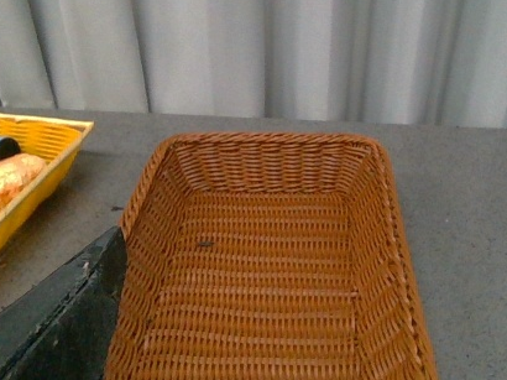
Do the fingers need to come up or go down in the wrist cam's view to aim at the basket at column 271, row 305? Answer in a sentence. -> Go down.
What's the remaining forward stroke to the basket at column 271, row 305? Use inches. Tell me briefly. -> Still 8.0 inches.
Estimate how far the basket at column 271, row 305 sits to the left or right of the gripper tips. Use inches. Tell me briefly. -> About 0.6 inches left, I think.
